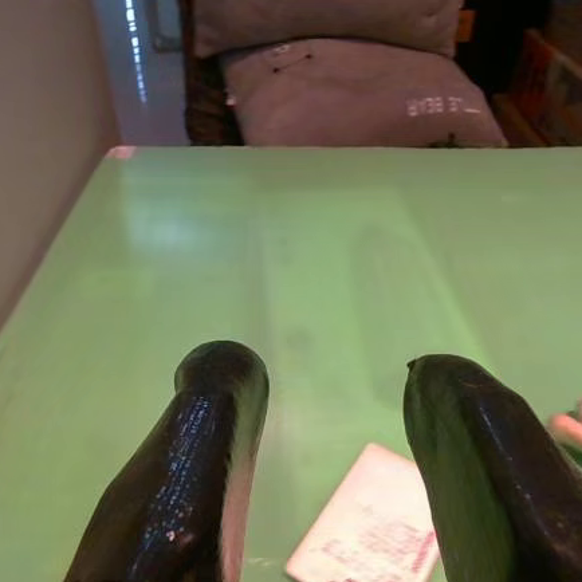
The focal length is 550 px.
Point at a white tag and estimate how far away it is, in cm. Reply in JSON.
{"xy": [374, 538], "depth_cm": 24.9}
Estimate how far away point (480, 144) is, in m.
0.88
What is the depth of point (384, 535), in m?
0.25
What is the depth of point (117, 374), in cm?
33.2
